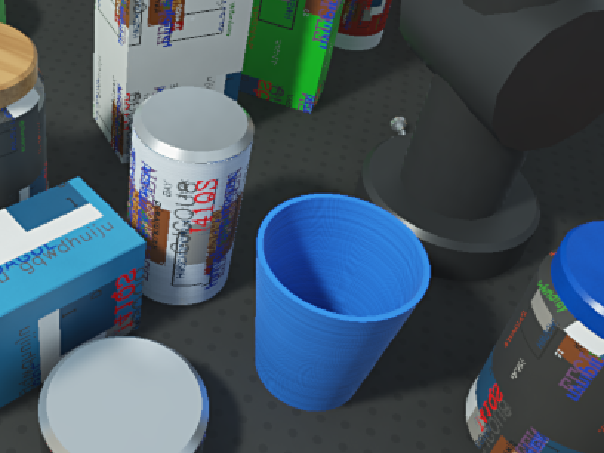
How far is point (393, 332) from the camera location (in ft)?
1.345

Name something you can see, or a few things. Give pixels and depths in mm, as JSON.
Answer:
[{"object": "box", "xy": [169, 0], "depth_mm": 500}, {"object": "jar", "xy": [595, 357], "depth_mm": 373}]

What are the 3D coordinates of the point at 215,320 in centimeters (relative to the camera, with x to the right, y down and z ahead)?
(-5.3, 5.7, 48.9)

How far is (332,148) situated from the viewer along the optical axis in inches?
24.89

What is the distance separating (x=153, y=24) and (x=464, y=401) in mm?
297

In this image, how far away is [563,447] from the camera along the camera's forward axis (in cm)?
41.4

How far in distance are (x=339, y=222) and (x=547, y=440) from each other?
0.149 metres

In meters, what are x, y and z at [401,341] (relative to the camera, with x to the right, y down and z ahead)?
(0.060, 0.070, 0.506)

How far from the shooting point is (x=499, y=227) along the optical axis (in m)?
0.546

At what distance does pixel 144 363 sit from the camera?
1.359ft

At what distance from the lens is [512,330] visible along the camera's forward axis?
1.376ft

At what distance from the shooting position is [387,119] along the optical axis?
2.212 feet

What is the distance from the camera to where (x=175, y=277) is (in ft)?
1.534
